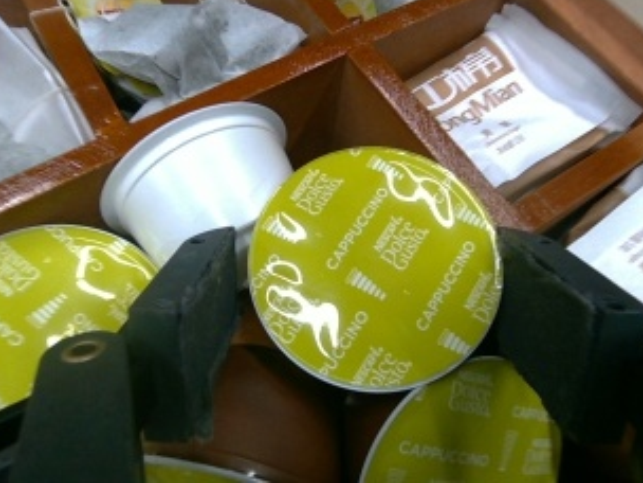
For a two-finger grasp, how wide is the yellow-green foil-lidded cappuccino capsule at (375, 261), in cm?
5.2
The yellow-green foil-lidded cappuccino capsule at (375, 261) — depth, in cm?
9.6
